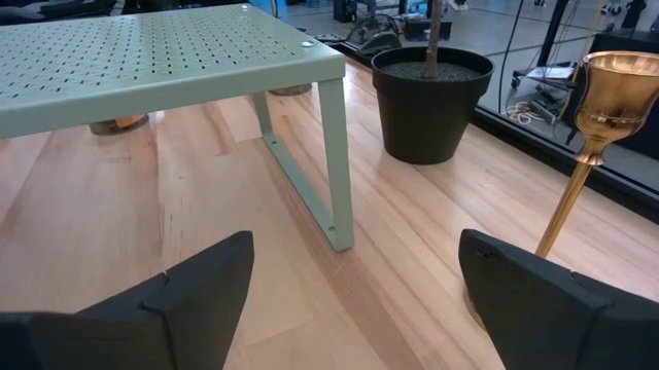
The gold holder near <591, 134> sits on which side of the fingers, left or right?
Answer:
right
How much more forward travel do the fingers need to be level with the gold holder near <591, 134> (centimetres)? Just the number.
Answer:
4.4
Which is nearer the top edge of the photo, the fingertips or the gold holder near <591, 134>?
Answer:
the gold holder near <591, 134>
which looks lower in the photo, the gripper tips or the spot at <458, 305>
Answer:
the spot at <458, 305>
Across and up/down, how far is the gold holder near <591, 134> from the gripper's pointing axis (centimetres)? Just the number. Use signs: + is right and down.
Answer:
10.2, -2.8
